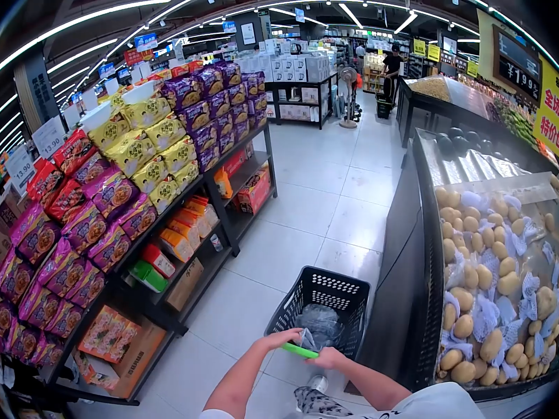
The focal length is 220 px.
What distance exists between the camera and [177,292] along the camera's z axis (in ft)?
3.968

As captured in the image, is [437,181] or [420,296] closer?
[420,296]

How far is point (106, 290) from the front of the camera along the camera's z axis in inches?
27.71

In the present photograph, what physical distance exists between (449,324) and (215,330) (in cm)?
132.5

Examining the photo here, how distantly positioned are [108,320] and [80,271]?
0.446 meters

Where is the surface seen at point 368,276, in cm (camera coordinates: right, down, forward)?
(69.4, 50.7, 151.3)

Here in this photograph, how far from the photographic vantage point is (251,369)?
37.5cm

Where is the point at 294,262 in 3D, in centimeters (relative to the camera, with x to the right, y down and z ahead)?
(11.9, 40.8, 162.5)

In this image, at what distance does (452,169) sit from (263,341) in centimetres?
120.0

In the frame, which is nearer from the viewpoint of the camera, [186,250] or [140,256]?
[140,256]

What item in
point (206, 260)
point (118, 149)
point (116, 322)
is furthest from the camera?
point (206, 260)

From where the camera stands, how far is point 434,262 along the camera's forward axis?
0.605 meters

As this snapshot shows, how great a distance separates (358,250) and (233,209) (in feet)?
3.861

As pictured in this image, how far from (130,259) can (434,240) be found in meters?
1.334

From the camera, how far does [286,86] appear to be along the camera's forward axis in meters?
3.021

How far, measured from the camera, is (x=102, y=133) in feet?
2.306

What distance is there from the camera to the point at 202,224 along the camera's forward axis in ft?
4.128

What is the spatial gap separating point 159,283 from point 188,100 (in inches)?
40.02

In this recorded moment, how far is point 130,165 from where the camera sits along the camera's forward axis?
762 millimetres

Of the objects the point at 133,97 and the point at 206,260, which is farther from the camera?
the point at 206,260

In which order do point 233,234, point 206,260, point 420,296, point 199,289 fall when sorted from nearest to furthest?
point 420,296, point 199,289, point 206,260, point 233,234

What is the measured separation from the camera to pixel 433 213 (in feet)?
2.350

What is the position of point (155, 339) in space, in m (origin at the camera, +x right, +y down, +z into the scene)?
(-0.789, 0.828, 1.026)
